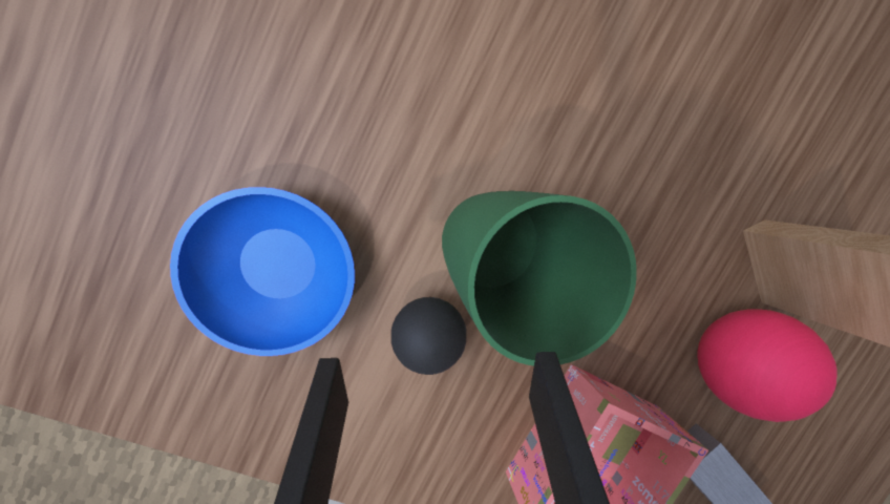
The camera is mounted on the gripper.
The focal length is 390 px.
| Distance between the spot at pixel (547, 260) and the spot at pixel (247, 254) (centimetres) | 16.6 centimetres |
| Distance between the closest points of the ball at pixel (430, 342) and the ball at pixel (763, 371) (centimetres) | 15.3 centimetres |
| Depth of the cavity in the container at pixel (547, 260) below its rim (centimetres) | 8.8 centimetres |
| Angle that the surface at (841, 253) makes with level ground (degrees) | 90° |
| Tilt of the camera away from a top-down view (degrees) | 14° |
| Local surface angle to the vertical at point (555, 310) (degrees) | 1° |
